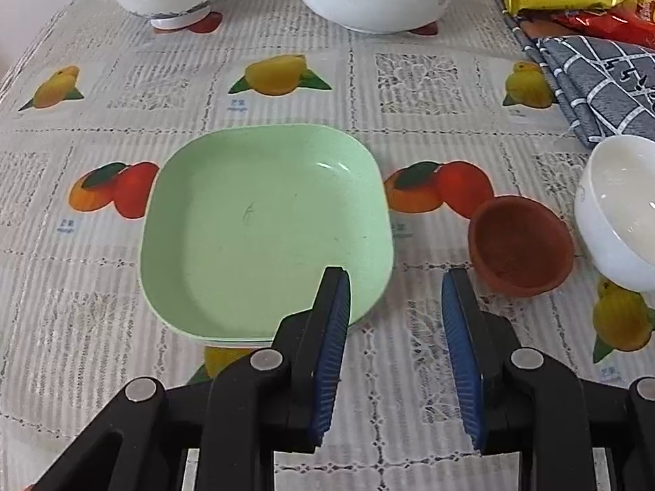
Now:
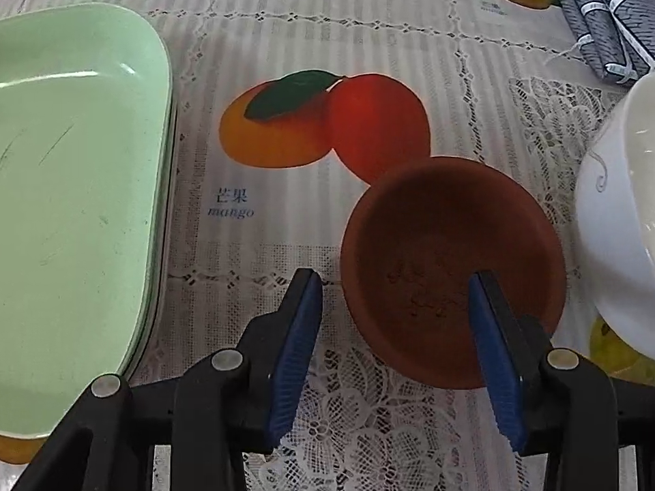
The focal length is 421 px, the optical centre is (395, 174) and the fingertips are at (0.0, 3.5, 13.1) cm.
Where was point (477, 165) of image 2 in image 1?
[522, 199]
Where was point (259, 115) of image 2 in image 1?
[401, 187]
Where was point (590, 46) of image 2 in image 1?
[578, 127]
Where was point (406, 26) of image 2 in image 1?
[469, 132]
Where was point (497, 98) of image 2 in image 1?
[526, 167]
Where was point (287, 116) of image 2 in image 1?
[417, 186]
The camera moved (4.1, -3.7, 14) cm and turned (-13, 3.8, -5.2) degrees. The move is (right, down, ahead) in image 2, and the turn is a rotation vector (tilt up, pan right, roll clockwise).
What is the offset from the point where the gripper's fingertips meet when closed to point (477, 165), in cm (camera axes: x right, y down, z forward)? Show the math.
In image 1: (522, 199)
Lens distortion: small
Corrected for the turn = (522, 199) rotated by (13, -3.8, 5.2) degrees = (495, 113)
Disparity in y = 113 - 165 = -52 px
Pixels from centre = 113 - 174 = -61 px
Depth = (focal length * move down - pixels from centre * move ahead) / disparity = (421 * (-3.7) - (-61) * 14) / (-52) = (-1557.7 - (-854)) / (-52) = -703.7 / (-52) = 13.5 cm
Right of the camera = (x - centre x) * depth / focal length = (477 - 395) * 13.5 / 421 = 2.6 cm
Down from the camera = (y - centre y) * depth / focal length = (165 - 174) * 13.5 / 421 = -0.3 cm
Offset = (right, down, depth) - fingertips = (2.6, -0.3, 13.5) - (0.0, 3.5, 13.1) = (2.6, -3.8, 0.4) cm
Between the fingers? no
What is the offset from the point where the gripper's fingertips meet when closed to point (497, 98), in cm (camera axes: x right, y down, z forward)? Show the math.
In image 1: (526, 167)
Lens distortion: too large to triangulate
Depth ~ 19.1 cm
Right of the camera ~ 4.8 cm
Down from the camera ~ -3.6 cm
Offset = (right, down, depth) - fingertips = (4.8, -3.6, 19.1) - (0.0, 3.5, 13.1) = (4.8, -7.1, 6.0) cm
Between the fingers? no
